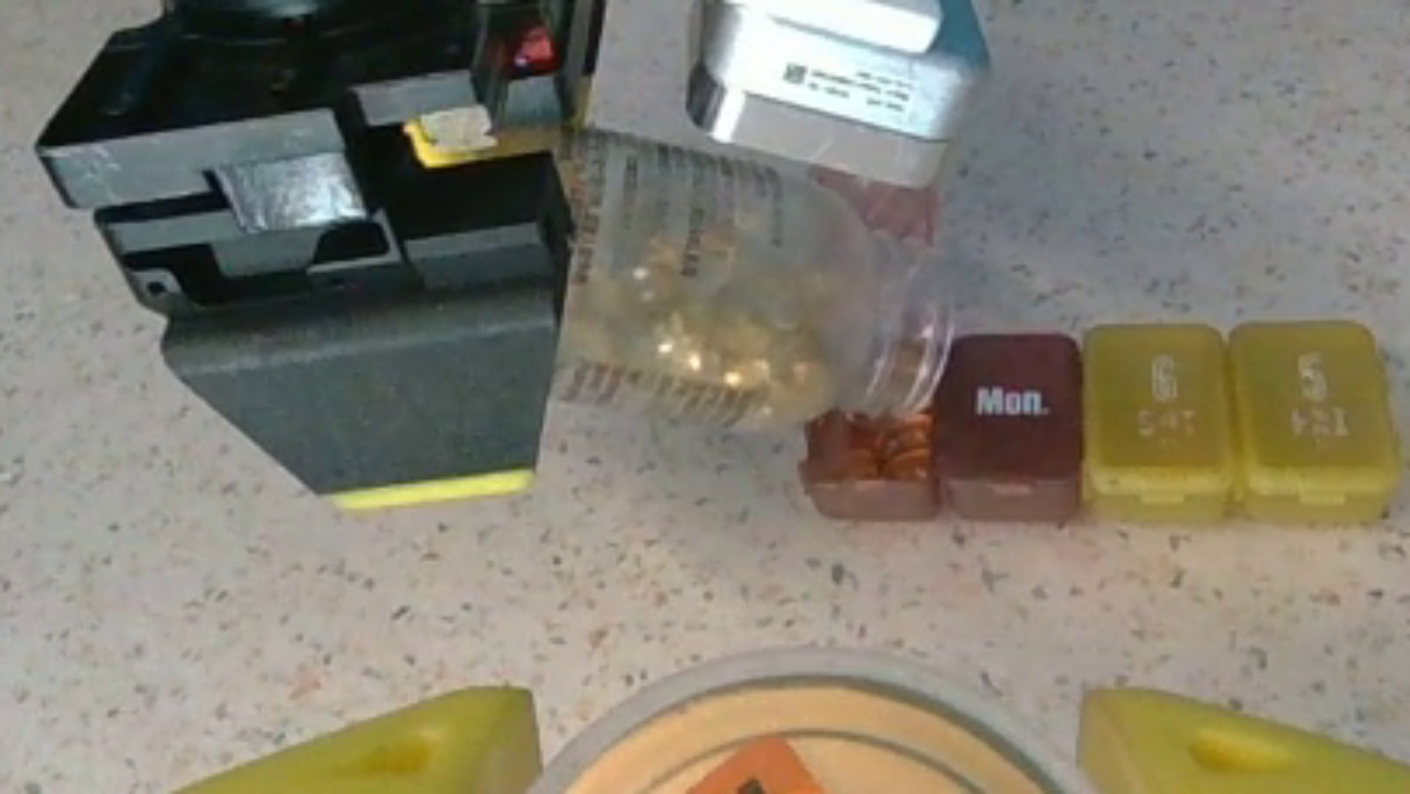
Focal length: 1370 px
the yellow box at (x=1321, y=450) breadth - 2.9 cm
the yellow box at (x=1321, y=450) z distance from camera - 25.8 cm
